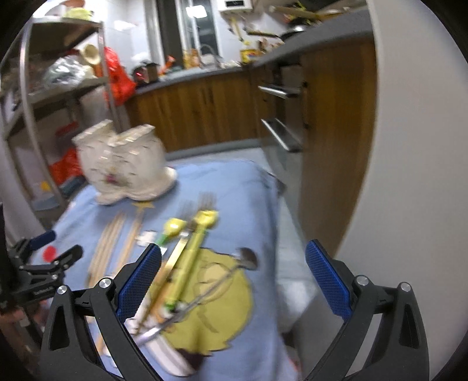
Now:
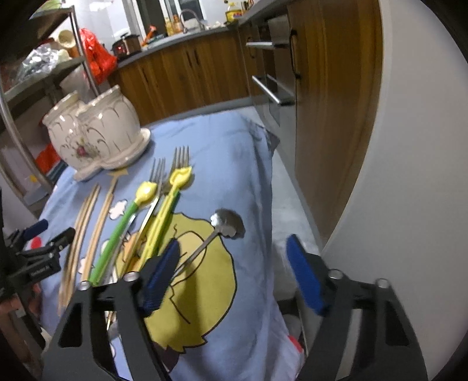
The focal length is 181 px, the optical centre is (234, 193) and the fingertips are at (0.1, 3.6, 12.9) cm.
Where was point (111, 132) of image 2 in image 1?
[143, 168]
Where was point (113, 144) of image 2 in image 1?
[143, 178]
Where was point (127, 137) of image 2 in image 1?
[155, 174]
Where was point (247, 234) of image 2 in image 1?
[262, 268]
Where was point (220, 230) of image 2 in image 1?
[241, 264]
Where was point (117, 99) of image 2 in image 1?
[152, 139]
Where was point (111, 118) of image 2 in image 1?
[145, 156]
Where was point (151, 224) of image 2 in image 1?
[182, 255]
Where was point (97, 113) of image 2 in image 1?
[134, 149]
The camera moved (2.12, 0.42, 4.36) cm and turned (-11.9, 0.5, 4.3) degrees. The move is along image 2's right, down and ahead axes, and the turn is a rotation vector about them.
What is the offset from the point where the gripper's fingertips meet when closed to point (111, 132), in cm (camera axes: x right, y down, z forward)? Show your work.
Match in image 1: (143, 168)
Lens distortion: too large to triangulate
Estimated depth: about 18.9 cm
Right of the camera: about -16.3 cm
Down from the camera: about -8.1 cm
From the fingertips = (right, down, depth) - fingertips = (-16.3, -8.1, 18.9) - (0.1, 3.6, 12.9) = (-16.4, -11.7, 6.0) cm
Is that point where the fingertips would close? no
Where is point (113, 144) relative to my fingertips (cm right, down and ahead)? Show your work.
Match in image 1: (143, 178)
Lens distortion: too large to triangulate
Estimated depth: about 20.0 cm
Right of the camera: about -16.5 cm
Down from the camera: about -6.8 cm
From the fingertips = (right, down, depth) - fingertips = (-16.5, -6.8, 20.0) - (0.1, 3.6, 12.9) = (-16.6, -10.4, 7.1) cm
Is that point where the fingertips would close? no
